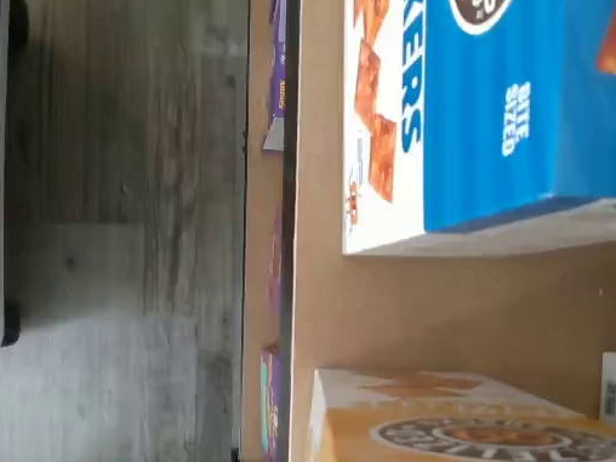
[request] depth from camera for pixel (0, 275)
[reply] Relative to the camera, pixel (0, 275) sits at a depth of 759 mm.
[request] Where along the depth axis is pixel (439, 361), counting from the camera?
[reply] Pixel (439, 361) lies at roughly 332 mm from the camera.
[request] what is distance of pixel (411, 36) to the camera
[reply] From where the picture was taken, pixel (411, 36) is about 217 mm away.
